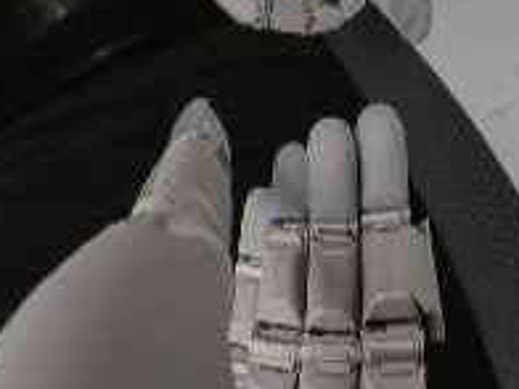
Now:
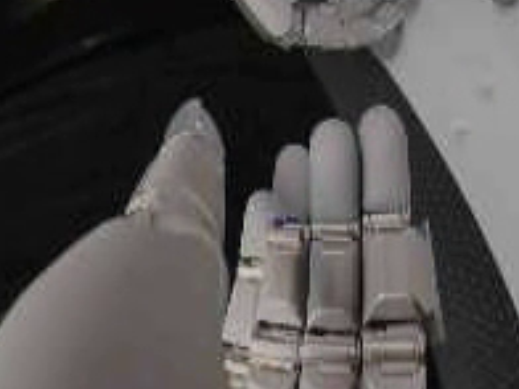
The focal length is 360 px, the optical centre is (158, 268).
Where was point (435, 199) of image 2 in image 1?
[475, 175]
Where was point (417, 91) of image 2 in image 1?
[448, 72]
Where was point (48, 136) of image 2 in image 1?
[69, 150]
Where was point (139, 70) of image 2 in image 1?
[154, 76]
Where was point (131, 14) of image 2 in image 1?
[142, 22]
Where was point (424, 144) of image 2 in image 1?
[462, 123]
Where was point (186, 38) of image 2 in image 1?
[199, 40]
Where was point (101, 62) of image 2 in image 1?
[116, 72]
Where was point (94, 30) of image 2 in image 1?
[106, 41]
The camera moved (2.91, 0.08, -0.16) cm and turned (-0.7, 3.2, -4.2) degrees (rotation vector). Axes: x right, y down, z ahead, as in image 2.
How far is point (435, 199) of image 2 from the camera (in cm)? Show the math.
In image 1: (475, 175)
Lens distortion: too large to triangulate
Depth by eye ~ 26.6 cm
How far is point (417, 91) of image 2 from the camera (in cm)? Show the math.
In image 1: (448, 72)
Lens distortion: too large to triangulate
Depth by eye ~ 26.0 cm
